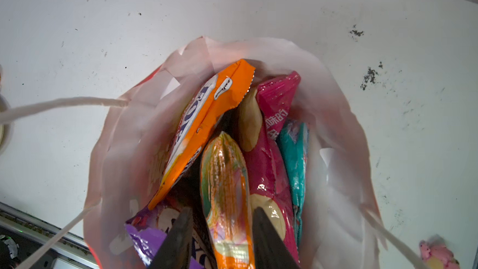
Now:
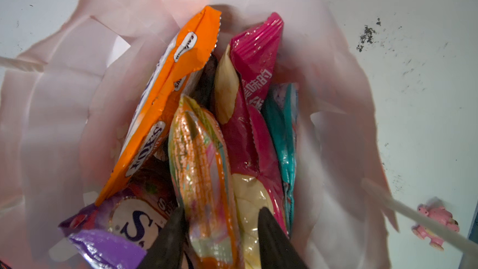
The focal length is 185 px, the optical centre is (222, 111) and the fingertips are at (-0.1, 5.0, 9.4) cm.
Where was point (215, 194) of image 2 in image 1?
[238, 207]
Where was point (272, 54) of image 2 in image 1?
[290, 99]
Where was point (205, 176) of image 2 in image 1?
[232, 192]
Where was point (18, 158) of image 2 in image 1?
[101, 169]
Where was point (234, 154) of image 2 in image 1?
[254, 177]
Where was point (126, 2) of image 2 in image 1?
[187, 58]
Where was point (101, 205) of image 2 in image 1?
[151, 210]
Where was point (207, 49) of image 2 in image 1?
[241, 92]
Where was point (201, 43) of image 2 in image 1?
[236, 87]
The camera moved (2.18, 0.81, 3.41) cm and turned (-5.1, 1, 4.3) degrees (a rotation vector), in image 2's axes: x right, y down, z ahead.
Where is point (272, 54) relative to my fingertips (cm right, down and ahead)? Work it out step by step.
Same point in image 1: (290, 99)
Lens distortion: small, but non-square pixels can throw off triangulation
Estimated depth: about 13.4 cm
Right of the camera: about 3.6 cm
Down from the camera: about -3.9 cm
Offset = (right, down, depth) - fingertips = (3.6, -3.9, 13.4) - (-0.1, 5.0, 9.4) = (3.7, -8.9, 4.0) cm
Between the fingers? no
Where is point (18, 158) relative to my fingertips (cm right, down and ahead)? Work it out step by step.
Same point in image 1: (101, 169)
Lens distortion: small
Corrected for the turn = (101, 169) rotated by (5.1, -1, -4.3) degrees = (104, 161)
Parallax in x = 104 - 18 = 86 px
Pixels from centre = 104 - 222 = -118 px
Depth = (focal length * move right - pixels from centre * move ahead) / parallax = (185 * 2.18 - (-118) * 3.41) / 86 = (403.3 - (-402.38)) / 86 = 805.68 / 86 = 9.4 cm
Right of the camera: about -10.4 cm
Down from the camera: about 2.2 cm
Offset = (right, down, depth) - fingertips = (-10.4, 2.2, 9.4) - (-0.1, 5.0, 9.4) = (-10.3, -2.8, 0.0) cm
Between the fingers? no
